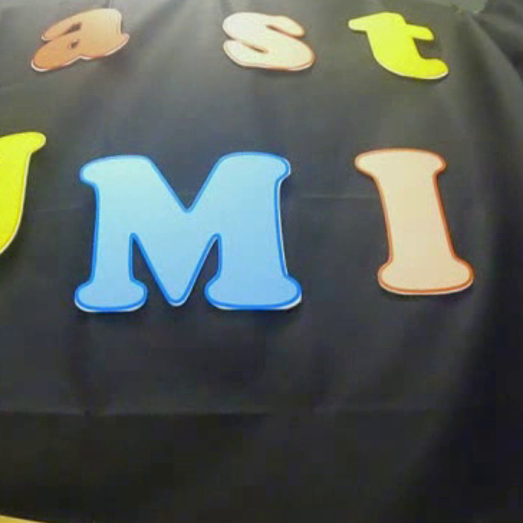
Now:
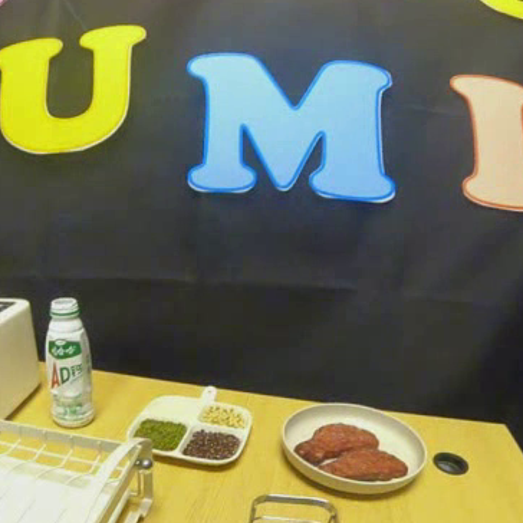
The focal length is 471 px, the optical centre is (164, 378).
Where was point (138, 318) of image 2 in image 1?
[23, 456]
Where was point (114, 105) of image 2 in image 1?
[7, 219]
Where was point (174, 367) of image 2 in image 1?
[59, 510]
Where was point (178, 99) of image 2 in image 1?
[70, 210]
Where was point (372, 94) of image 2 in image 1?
[270, 186]
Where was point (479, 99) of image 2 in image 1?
[386, 176]
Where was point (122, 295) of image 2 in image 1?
[8, 430]
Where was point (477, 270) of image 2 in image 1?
[406, 370]
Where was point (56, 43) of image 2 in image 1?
out of view
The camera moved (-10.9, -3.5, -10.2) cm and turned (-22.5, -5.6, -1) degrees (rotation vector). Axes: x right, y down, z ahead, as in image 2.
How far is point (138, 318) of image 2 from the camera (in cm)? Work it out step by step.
Match in image 1: (23, 456)
Lens distortion: too large to triangulate
Depth by eye ~ 84.7 cm
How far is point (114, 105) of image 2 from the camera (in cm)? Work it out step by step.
Match in image 1: (7, 219)
Lens distortion: too large to triangulate
Depth by eye ~ 68.7 cm
